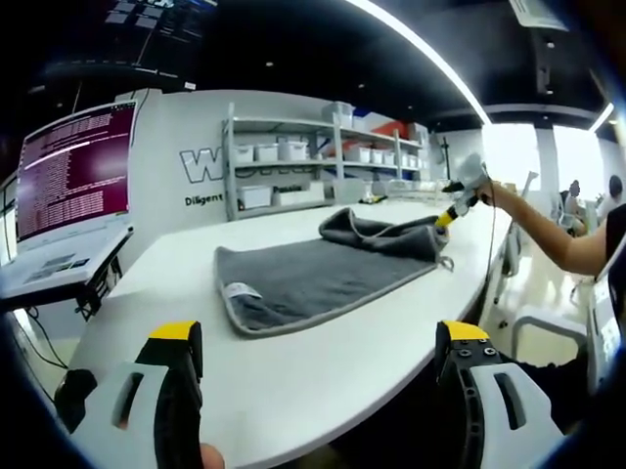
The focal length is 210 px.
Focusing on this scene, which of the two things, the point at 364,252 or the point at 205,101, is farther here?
the point at 205,101

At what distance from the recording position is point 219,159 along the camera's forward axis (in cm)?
250.7

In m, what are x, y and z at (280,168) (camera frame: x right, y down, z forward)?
(-0.569, -0.994, 3.027)

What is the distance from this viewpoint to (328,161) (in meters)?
2.744

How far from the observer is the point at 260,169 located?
2861 millimetres

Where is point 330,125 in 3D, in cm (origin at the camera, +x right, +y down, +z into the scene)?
(17.9, -153.9, 267.0)

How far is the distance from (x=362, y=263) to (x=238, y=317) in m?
0.244

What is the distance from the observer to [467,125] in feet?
13.749

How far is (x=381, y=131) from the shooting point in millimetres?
4272

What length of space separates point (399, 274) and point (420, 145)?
4.935 metres

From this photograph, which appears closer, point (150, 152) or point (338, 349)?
point (338, 349)

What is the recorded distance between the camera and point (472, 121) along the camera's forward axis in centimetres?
387.9

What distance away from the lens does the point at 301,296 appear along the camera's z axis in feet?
0.899

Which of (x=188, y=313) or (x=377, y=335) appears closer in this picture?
(x=377, y=335)

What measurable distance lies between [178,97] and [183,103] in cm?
14.0

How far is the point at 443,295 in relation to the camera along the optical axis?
0.794ft

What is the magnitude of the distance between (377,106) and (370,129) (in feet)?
1.830
